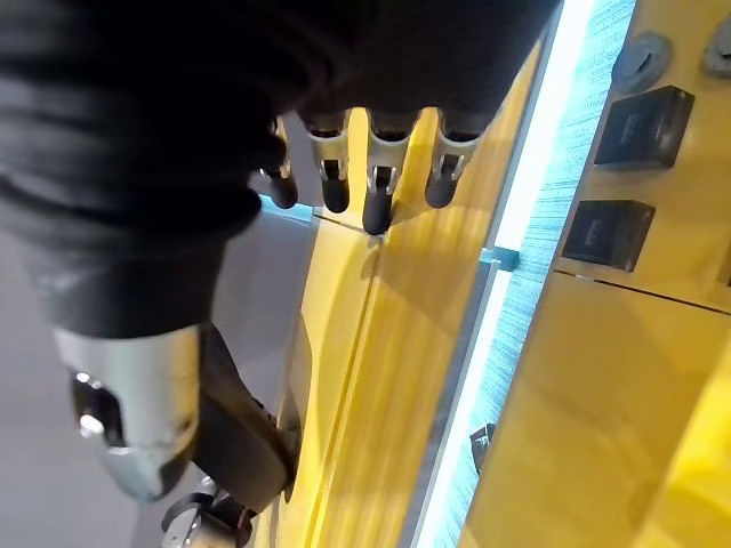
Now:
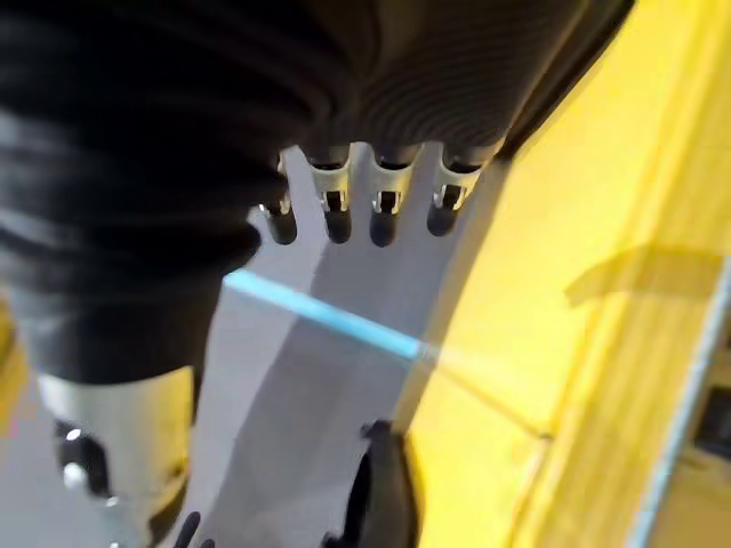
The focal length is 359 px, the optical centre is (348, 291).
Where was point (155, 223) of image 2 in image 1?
on the gripper
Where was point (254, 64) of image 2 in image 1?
on the gripper
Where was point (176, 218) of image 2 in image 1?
on the gripper
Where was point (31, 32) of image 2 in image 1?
on the gripper
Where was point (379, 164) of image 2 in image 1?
on the gripper
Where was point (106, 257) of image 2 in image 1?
on the gripper
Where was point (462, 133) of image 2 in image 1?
on the gripper
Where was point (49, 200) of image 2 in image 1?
on the gripper
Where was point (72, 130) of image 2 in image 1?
on the gripper
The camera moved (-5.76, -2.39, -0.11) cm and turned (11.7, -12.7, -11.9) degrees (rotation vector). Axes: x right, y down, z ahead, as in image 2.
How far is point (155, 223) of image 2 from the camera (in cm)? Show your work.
Match in image 1: it moves with the camera, so can't triangulate
Depth by eye ≈ 6.5 cm
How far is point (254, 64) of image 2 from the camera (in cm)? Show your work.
Match in image 1: it moves with the camera, so can't triangulate
Depth by eye ≈ 4.7 cm
